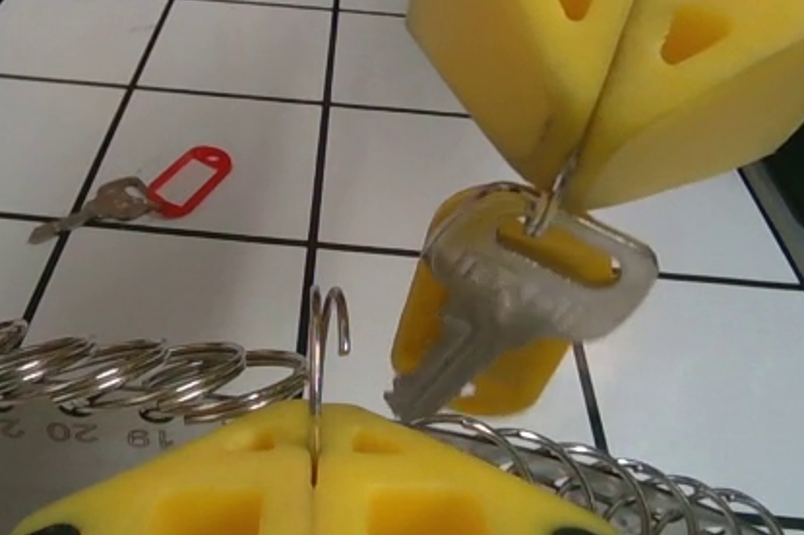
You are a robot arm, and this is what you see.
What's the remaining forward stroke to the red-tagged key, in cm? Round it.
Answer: 23 cm
